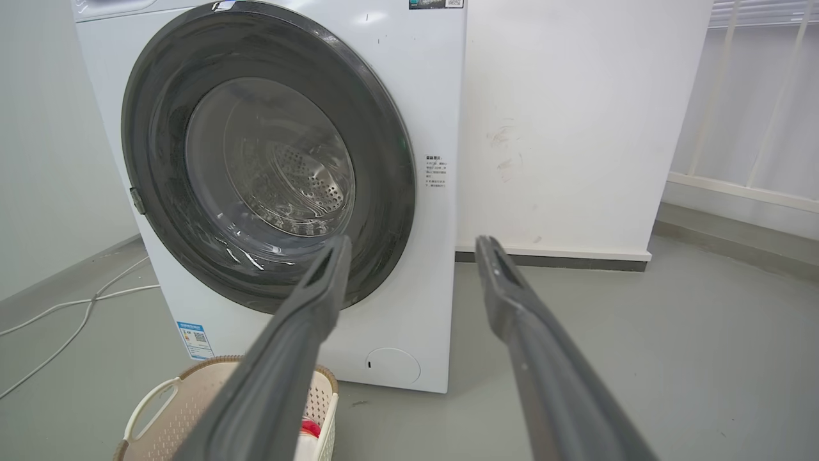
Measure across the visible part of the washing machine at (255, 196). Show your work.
Actual size ≈ 54.7 cm
Endpoints: (128, 196), (455, 196)
Size in the image = 455 - 128 = 327 px
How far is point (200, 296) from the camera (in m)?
0.651
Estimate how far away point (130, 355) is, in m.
0.809
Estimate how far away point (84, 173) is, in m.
1.114
